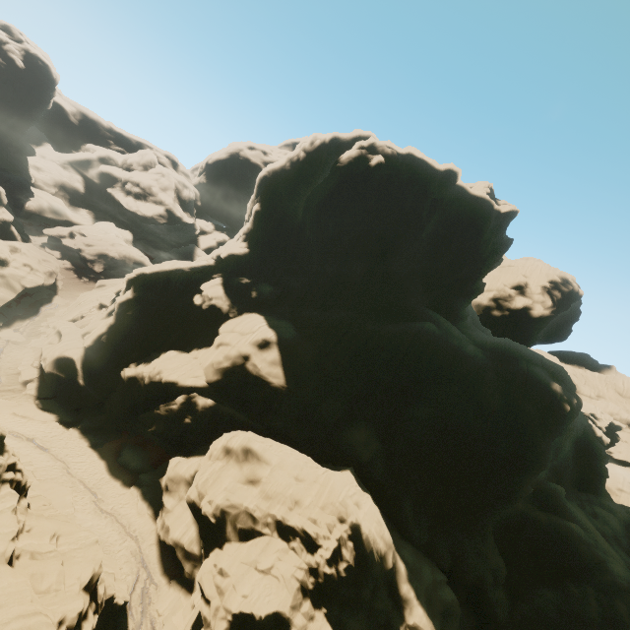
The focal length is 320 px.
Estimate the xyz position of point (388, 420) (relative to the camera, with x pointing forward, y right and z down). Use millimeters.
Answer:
(33469, 7792, 11243)

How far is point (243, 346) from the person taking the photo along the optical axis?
1259 inches

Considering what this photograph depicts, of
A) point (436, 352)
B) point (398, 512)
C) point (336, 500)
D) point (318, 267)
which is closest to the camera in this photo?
point (336, 500)

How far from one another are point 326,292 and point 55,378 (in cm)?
3255

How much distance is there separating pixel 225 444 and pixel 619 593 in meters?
35.5

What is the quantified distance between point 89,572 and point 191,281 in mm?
29188

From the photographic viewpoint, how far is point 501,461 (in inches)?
1136

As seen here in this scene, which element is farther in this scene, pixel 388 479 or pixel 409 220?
pixel 409 220

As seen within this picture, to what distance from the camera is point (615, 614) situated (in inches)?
992

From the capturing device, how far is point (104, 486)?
2828 cm

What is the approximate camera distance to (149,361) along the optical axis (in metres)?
33.0

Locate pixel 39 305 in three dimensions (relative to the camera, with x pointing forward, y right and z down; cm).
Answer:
(4744, -4143, -141)

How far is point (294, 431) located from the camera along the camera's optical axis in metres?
30.9

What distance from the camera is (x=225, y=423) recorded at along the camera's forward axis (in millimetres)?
30469

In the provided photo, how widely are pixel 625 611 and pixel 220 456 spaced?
34562 mm

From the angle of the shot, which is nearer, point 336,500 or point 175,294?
point 336,500

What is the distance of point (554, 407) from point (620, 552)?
18.1 metres

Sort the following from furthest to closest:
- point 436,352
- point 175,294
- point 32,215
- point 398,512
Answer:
point 32,215, point 175,294, point 436,352, point 398,512

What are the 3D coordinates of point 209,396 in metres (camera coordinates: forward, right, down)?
(30.77, -10.34, 7.93)

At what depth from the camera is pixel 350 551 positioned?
19828 mm

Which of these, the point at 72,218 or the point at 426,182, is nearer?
the point at 426,182

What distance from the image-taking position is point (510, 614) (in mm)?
27125

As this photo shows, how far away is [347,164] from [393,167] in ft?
17.2
